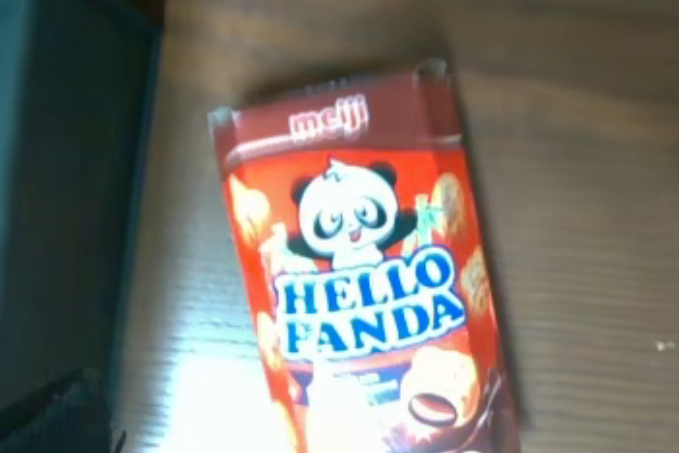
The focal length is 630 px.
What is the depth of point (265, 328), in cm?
19.4
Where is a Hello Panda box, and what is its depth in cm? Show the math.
Pixel: (341, 157)
Opposite edges: (256, 333), (488, 288)
Apparent size = sqrt((488 - 256)^2 + (333 - 288)^2) = 236 px
Real size: about 7.5 cm
Depth = focal length * real size / apparent size = 630 * 7.5 / 236 = 20.0 cm
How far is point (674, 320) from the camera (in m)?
0.236
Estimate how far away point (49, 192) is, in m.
0.167
